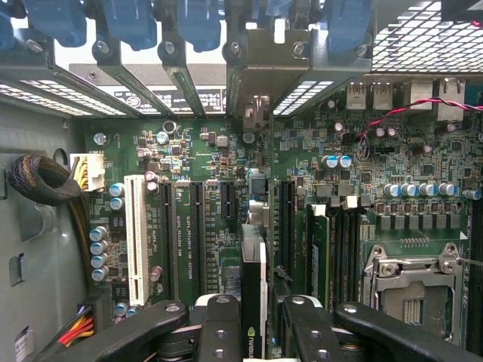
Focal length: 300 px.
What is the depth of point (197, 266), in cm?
20.9
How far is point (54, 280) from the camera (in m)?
0.175
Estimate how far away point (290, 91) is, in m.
0.124
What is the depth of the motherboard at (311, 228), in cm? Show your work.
Actual size ≈ 27.2 cm
Edges: (91, 239), (471, 221)
Size in the image = sqrt((471 - 91)^2 + (239 - 221)^2) = 380 px
Depth = focal length * actual size / size in the image = 300 * 27.2 / 380 = 21.5 cm
